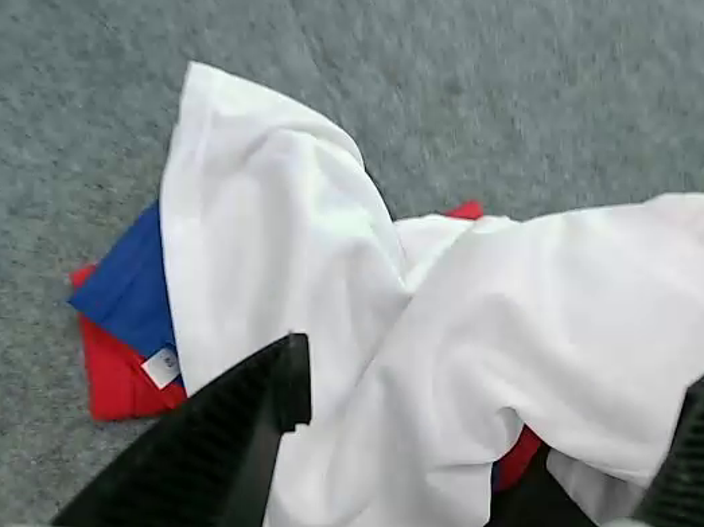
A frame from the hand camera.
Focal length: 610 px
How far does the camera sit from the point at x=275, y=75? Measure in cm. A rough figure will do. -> 33cm
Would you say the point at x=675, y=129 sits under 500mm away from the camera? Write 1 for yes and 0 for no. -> 1
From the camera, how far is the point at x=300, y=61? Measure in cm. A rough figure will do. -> 33cm
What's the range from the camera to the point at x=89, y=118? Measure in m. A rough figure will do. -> 0.31m
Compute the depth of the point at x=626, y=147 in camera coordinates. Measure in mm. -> 359mm
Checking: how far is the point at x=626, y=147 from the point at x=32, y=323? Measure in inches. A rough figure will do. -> 13in
